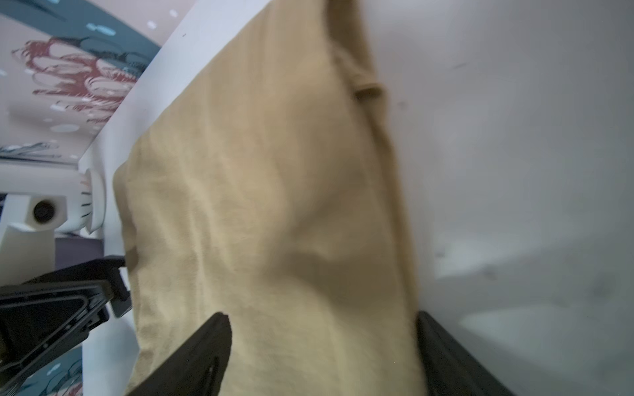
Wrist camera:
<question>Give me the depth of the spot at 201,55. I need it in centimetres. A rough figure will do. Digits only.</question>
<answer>21</answer>
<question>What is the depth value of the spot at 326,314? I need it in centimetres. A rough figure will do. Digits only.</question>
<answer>11</answer>
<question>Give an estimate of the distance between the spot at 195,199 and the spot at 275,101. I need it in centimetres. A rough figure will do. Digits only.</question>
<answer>9</answer>
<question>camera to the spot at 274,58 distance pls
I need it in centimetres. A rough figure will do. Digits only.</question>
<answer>11</answer>
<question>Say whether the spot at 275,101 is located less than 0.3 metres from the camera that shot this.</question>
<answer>yes</answer>
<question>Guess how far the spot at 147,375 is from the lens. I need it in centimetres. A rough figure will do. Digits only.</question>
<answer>23</answer>
